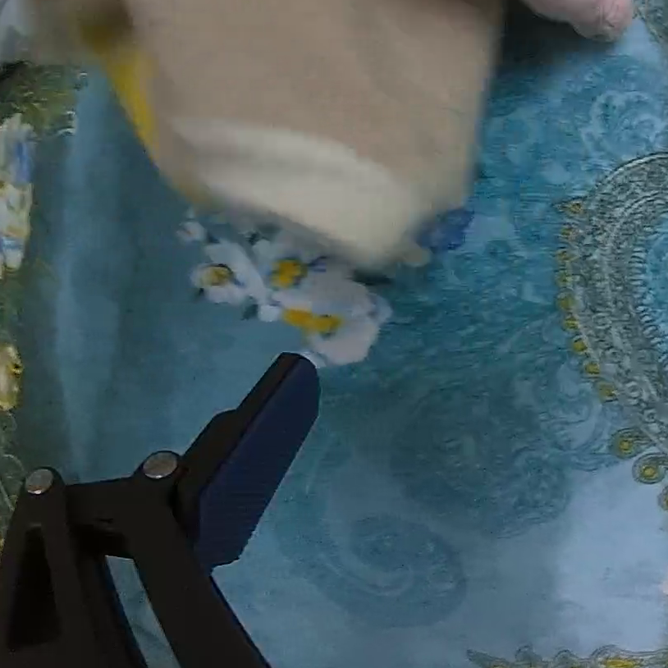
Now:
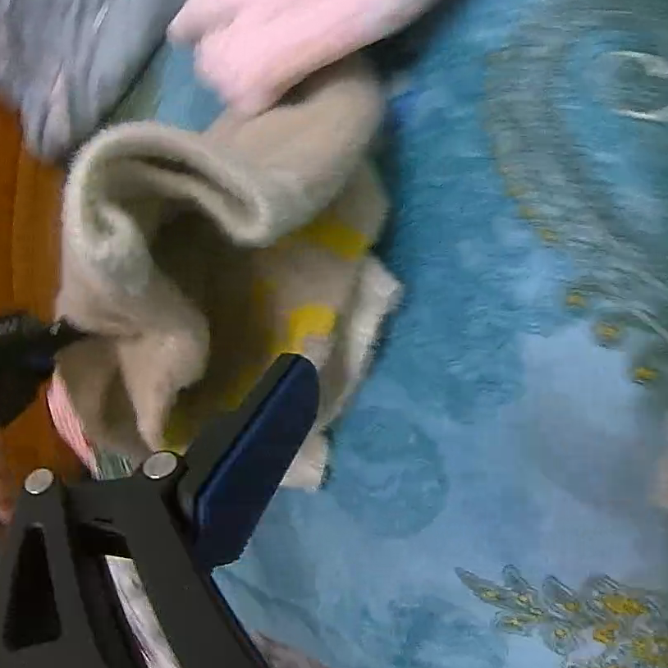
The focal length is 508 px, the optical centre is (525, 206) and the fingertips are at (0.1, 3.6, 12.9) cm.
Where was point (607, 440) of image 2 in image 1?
[633, 549]
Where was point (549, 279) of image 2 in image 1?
[602, 427]
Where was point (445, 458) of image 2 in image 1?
[466, 564]
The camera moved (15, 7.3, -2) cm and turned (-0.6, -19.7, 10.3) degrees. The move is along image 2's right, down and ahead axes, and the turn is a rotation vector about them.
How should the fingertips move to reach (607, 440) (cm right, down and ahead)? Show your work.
In image 1: (633, 549)
Lens distortion: too large to triangulate
Depth ≈ 24.5 cm
Right of the camera ≈ 4.3 cm
Down from the camera ≈ 12.3 cm
Offset = (right, down, depth) - fingertips = (4.3, 12.3, 24.5) - (0.1, 3.6, 12.9) = (4.2, 8.7, 11.6) cm
Would the fingertips close on that exact spot? no
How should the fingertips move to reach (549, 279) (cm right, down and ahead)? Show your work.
In image 1: (602, 427)
Lens distortion: significant, but it mostly cancels in the depth
Corrected for the turn = (602, 427) rotated by (0.6, 19.7, -10.3) degrees = (843, 414)
Parallax in x = 843 - 549 = 294 px
Pixels from centre = 843 - 525 = 318 px
Depth = (focal length × move right - pixels from centre × move ahead) / parallax = (508 × 15 - 318 × (-2)) / 294 = (7620 - (-636)) / 294 = 8256 / 294 = 28.1 cm
Right of the camera = (x - centre x) × depth / focal length = (549 - 525) × 28.1 / 508 = 1.3 cm
Down from the camera = (y - centre y) × depth / focal length = (279 - 206) × 28.1 / 508 = 4.0 cm
Offset = (right, down, depth) - fingertips = (1.3, 4.0, 28.1) - (0.1, 3.6, 12.9) = (1.2, 0.4, 15.2) cm
Would the fingertips close on that exact spot? no
